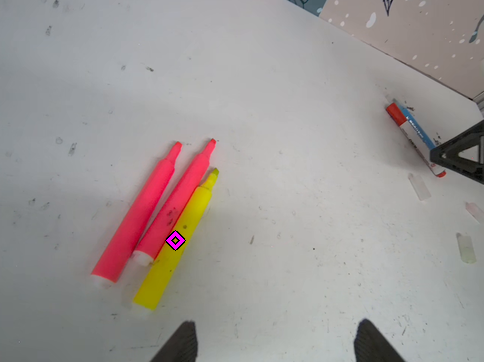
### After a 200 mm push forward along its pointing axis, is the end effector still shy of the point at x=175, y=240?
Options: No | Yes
No

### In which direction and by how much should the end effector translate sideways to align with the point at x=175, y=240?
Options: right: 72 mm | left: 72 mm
left: 72 mm

